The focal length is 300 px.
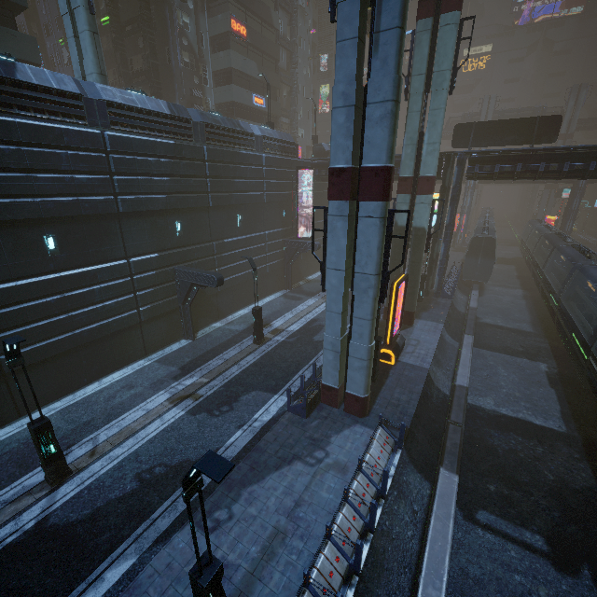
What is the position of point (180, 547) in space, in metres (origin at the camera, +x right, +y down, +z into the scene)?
(-3.35, 7.06, 8.48)

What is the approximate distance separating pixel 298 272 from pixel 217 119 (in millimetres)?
16091

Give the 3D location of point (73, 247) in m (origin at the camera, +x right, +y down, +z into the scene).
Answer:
(-10.33, -2.33, 13.69)

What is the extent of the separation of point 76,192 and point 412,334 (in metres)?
20.6

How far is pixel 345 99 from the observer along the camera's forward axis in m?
9.55

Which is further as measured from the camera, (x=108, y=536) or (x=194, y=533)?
(x=108, y=536)

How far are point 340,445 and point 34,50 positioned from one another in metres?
30.2

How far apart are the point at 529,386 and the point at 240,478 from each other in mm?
16668

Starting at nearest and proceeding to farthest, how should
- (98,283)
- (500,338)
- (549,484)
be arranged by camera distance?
(549,484)
(98,283)
(500,338)

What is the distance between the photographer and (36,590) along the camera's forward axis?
7.55 m

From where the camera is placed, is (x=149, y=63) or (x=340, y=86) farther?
(x=149, y=63)

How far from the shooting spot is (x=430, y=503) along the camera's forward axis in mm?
10594

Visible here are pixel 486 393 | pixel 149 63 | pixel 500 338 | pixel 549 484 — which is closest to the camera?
pixel 549 484

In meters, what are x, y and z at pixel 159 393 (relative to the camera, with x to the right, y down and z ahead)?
(-6.90, 4.68, 14.77)

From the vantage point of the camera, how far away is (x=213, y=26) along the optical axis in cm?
3067

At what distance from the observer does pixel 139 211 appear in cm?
1581

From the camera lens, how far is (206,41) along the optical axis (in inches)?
1233

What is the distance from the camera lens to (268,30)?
35.0 metres

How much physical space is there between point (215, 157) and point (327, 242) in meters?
12.5

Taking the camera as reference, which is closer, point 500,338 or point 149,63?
point 500,338

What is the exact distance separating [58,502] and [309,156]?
57.2m

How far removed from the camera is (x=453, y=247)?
4988 cm

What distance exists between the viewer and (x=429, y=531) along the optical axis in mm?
9219
